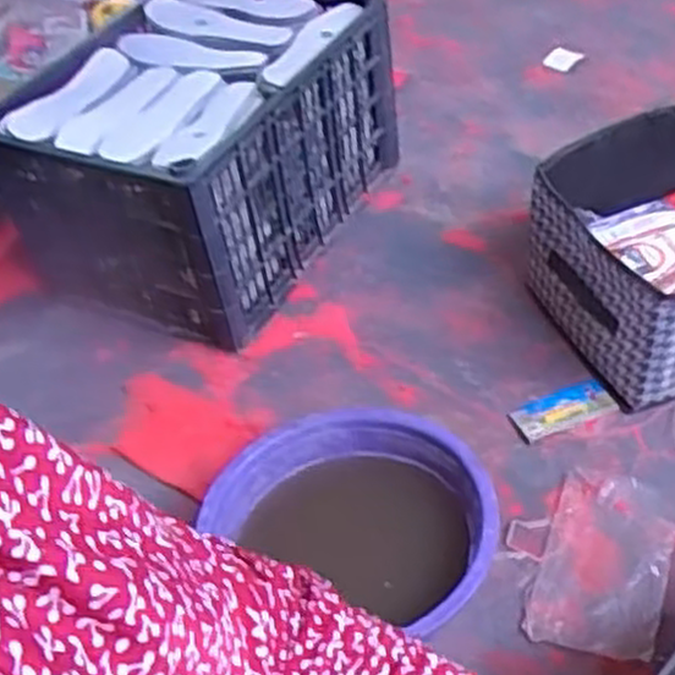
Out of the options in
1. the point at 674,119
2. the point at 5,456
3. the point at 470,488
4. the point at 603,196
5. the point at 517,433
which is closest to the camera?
the point at 5,456

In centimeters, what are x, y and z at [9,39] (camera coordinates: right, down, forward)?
(-68.4, -62.0, 209.3)

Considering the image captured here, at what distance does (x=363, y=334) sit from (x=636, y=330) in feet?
1.301

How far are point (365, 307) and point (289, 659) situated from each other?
1.008m

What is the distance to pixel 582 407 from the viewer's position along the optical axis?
113.7cm

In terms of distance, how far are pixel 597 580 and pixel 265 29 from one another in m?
0.950

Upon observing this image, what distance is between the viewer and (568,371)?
1.188 meters

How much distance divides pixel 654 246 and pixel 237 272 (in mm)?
553

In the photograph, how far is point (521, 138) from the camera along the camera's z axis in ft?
5.697

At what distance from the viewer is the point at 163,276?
4.332 feet

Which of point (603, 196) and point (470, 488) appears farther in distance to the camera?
point (603, 196)

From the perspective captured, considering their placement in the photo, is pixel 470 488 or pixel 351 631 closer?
pixel 351 631

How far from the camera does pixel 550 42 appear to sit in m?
1.963

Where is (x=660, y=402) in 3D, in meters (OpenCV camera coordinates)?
(0.387, 0.078, 1.113)

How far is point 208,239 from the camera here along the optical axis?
1.199 m

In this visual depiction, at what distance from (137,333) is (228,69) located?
0.401m

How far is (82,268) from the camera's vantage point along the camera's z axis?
1.407m

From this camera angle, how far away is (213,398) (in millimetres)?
1278

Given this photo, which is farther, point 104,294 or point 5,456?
point 104,294

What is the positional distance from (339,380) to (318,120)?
39.6 cm

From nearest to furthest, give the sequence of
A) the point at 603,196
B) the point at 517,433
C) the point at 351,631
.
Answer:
the point at 351,631 < the point at 517,433 < the point at 603,196

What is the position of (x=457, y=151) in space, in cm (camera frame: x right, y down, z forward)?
(20.6, -31.6, 163.4)

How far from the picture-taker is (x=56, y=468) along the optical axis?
282mm
